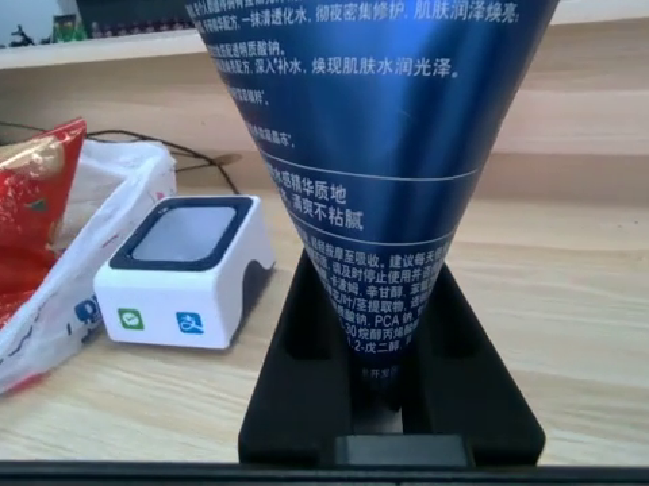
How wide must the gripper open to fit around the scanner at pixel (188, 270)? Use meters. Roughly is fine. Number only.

0.13

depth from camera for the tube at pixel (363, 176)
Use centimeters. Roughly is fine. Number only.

6

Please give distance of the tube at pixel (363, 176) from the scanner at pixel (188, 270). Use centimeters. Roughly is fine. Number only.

26

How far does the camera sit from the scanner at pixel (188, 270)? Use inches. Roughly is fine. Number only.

12

